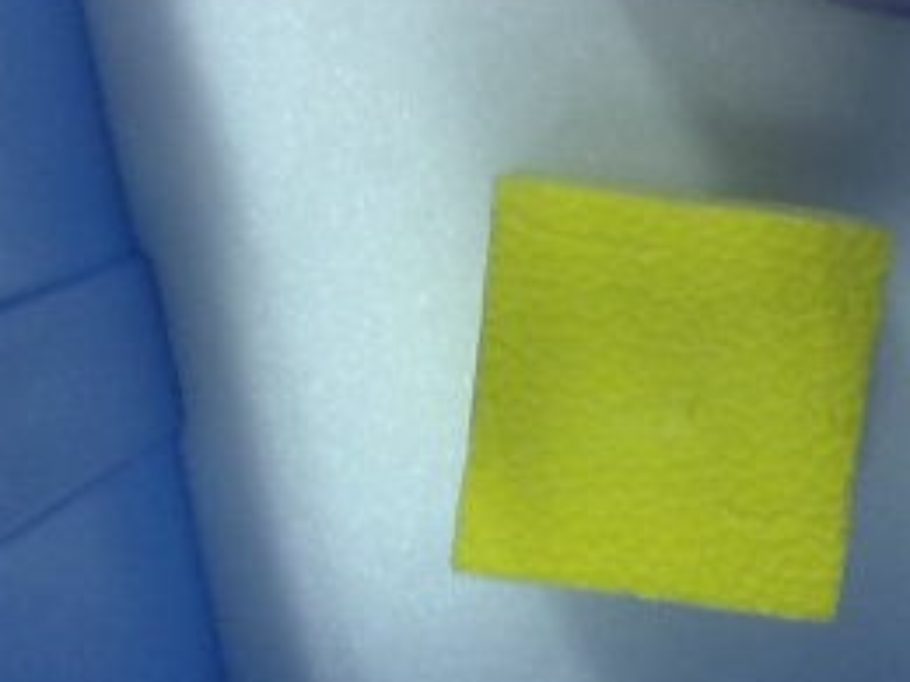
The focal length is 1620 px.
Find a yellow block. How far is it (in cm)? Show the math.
Location: (677, 351)
Edge pixels: (641, 596), (697, 202)
Size in the image = √((697 - 641)² + (596 - 202)²) = 398 px
True size ≈ 6.0 cm
Depth = focal length · true size / size in the image = 1620 · 6.0 / 398 = 24.4 cm
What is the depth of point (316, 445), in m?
0.308
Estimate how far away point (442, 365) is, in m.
0.307
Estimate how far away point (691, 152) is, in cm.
30.1
